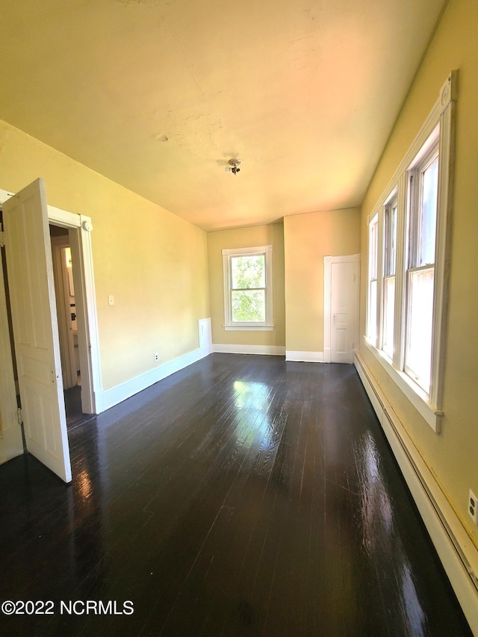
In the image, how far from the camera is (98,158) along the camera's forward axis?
262cm

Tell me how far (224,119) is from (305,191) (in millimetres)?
1919

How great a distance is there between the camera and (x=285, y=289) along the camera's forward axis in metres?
5.01

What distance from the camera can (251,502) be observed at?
164 centimetres

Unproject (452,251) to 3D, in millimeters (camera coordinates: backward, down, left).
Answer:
(-1256, -325, -1034)

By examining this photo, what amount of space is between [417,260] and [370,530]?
1.77 m

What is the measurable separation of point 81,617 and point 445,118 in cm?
280

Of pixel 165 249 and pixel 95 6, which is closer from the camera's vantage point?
pixel 95 6

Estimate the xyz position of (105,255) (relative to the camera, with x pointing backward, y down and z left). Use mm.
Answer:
(-3096, -756, 1588)

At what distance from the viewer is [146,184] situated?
3.27 metres

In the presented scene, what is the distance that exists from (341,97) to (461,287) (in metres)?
1.66

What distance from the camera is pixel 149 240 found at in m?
3.85

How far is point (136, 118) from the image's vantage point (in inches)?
79.8

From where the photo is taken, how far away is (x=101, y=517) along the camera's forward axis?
5.12 ft

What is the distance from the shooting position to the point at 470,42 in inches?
43.7

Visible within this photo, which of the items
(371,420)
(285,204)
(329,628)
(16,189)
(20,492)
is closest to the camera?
(329,628)

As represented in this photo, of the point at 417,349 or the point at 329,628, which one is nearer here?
the point at 329,628

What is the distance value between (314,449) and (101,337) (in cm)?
255

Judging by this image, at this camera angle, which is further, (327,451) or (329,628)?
(327,451)

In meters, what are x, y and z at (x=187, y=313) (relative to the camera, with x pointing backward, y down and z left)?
(-4.97, -0.10, 0.98)

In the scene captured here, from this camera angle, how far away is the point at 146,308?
382 centimetres

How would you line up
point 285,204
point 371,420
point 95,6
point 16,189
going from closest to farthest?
point 95,6 < point 16,189 < point 371,420 < point 285,204

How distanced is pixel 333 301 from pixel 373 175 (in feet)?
6.93
